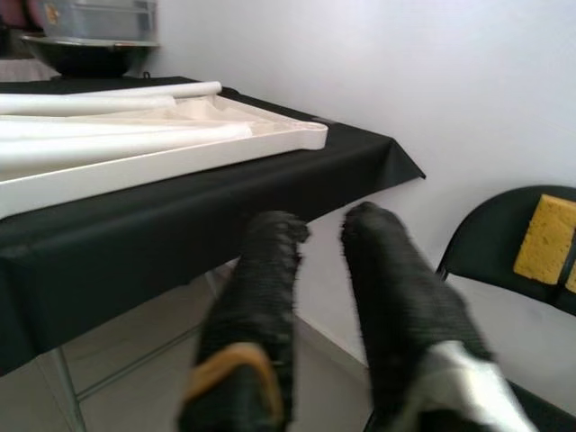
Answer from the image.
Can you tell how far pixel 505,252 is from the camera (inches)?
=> 21.0 inches
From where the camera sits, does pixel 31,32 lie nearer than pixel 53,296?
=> No
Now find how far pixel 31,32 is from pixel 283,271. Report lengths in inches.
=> 59.6 inches
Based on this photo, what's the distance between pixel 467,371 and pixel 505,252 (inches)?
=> 21.5 inches
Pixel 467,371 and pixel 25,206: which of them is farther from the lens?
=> Pixel 25,206
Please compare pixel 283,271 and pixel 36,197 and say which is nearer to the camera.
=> Pixel 283,271
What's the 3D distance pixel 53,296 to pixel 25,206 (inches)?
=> 3.6 inches
